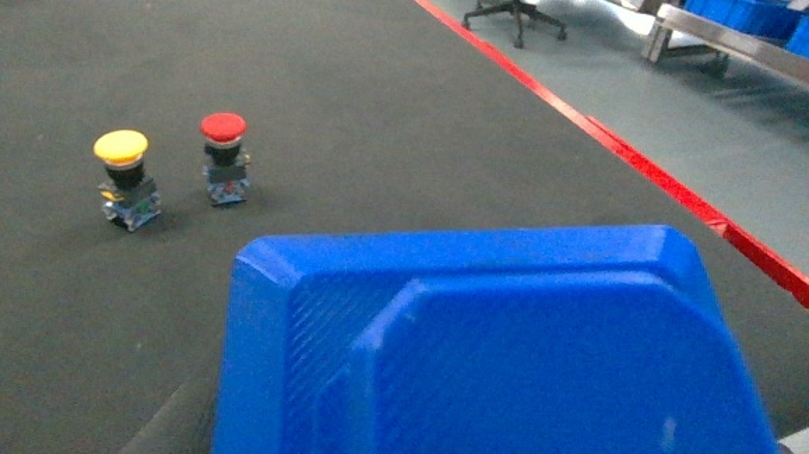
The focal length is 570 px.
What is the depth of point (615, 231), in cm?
8.1
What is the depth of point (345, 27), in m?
0.96
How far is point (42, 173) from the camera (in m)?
0.54
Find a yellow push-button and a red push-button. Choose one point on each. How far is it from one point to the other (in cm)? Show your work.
Yellow push-button: at (125, 178), depth ≈ 45.3 cm
Red push-button: at (222, 155), depth ≈ 49.2 cm
Difference across the image ≈ 7.1 cm
Depth difference = 49.2 - 45.3 = 3.9 cm
Straight-line distance = sqrt(difference across the image^2 + depth difference^2) = sqrt(7.1^2 + 3.9^2) = 8.1 cm
